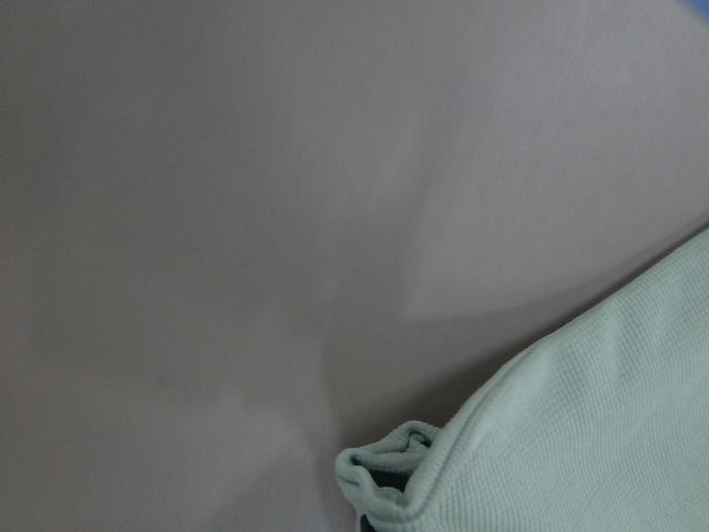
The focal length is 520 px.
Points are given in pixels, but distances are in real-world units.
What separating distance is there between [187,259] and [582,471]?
0.170m

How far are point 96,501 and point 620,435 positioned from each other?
0.642ft

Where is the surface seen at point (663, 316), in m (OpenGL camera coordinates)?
(0.123, -0.019, -0.205)

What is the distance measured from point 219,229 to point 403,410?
93mm

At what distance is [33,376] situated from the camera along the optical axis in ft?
0.553

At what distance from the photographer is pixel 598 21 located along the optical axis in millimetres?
195

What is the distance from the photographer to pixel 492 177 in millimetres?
193

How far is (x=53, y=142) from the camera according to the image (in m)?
0.166

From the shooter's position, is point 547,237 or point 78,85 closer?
point 78,85

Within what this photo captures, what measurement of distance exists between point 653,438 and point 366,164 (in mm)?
160

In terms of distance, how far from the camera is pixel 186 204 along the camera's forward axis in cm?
17.4

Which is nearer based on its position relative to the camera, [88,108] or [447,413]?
[88,108]

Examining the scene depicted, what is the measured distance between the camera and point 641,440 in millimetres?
207

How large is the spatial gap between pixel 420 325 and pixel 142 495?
0.114m

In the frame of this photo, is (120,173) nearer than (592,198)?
Yes

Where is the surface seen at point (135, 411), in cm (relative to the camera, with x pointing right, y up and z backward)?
(-7.5, -4.9, -17.6)

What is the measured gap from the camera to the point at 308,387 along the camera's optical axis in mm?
185

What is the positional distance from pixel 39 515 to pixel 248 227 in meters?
0.119

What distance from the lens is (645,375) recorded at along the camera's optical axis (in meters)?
0.203

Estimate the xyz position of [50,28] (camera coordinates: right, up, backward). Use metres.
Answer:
(-0.098, 0.078, -0.165)

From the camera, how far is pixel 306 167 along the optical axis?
181 mm
